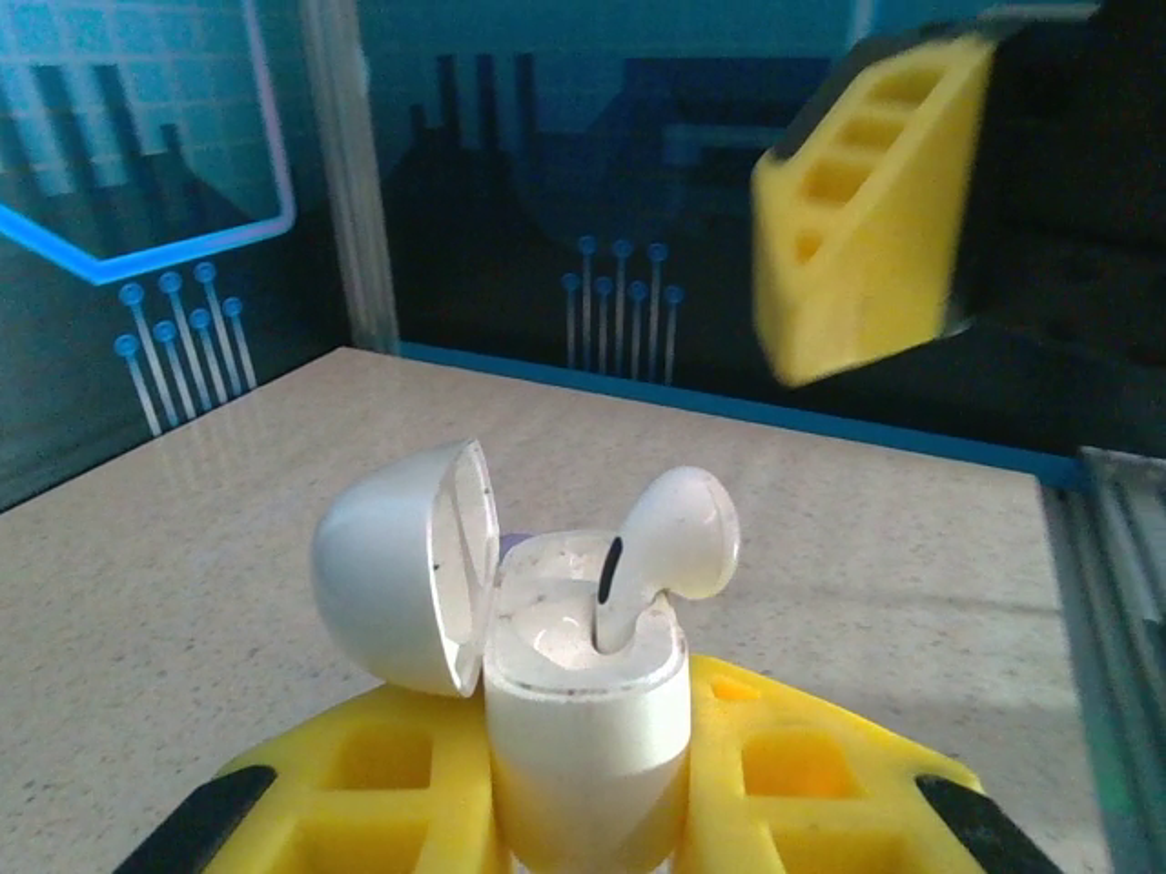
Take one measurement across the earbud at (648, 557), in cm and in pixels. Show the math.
True size ≈ 1.7 cm
Opposite edges: (600, 585), (733, 508)
Apparent size = √((733 - 600)² + (585 - 508)²) = 154 px
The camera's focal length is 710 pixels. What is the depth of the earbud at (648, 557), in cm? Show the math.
Distance from the camera = focal length × true size / apparent size = 710 × 1.7 / 154 = 7.8 cm
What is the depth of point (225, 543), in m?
0.490
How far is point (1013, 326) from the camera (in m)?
0.158
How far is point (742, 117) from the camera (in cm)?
59.6
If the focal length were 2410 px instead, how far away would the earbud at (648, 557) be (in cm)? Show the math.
Distance from the camera = focal length × true size / apparent size = 2410 × 1.7 / 154 = 26.6 cm
